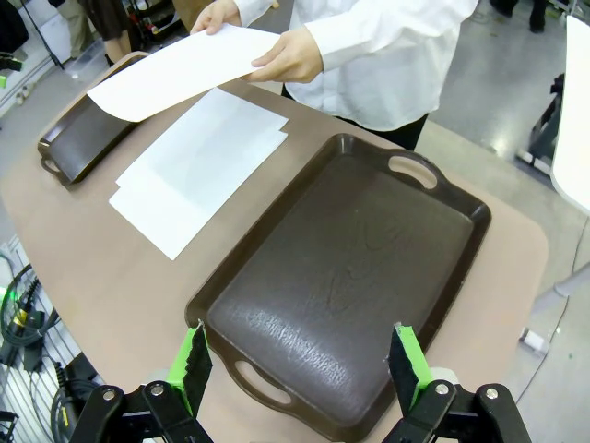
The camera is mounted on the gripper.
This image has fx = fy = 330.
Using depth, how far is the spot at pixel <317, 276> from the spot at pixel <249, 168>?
Between the spot at pixel <317, 276> and the spot at pixel <249, 168>, the distance is 22.8 cm.

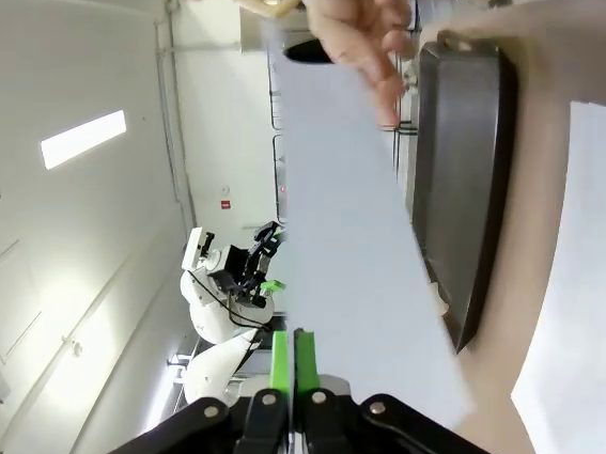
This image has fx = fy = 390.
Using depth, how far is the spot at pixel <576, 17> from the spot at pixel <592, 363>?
Between the spot at pixel <576, 17> and the spot at pixel <592, 363>, the distance is 25.6 cm.

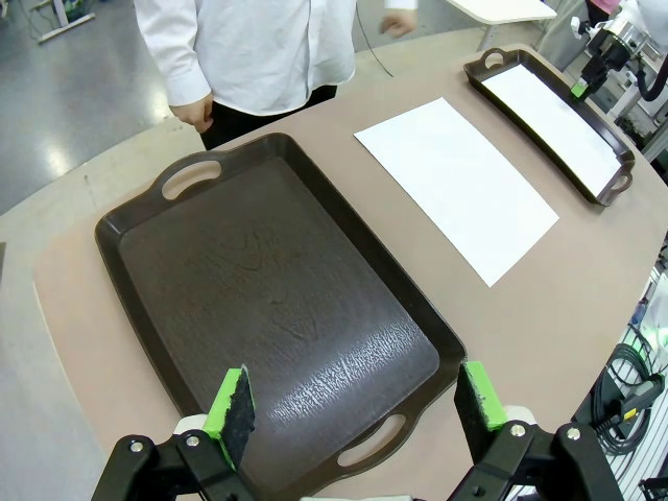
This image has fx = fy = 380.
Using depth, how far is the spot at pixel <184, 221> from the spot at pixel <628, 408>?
Between the spot at pixel <184, 221> and the spot at pixel <628, 408>, the distance is 82.7 cm.

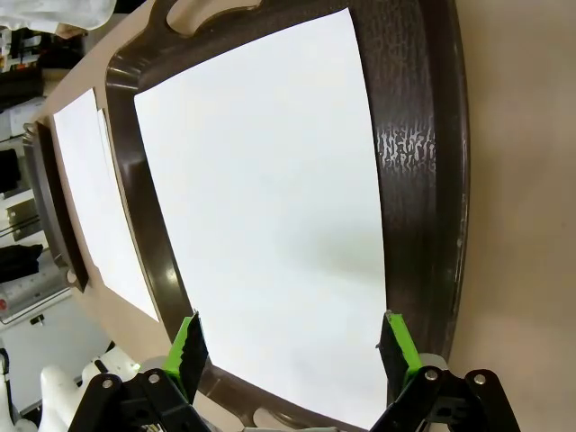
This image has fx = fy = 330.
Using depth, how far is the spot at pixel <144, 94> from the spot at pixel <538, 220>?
Between the spot at pixel <144, 94> and the spot at pixel <538, 220>, the distance is 29.3 cm.

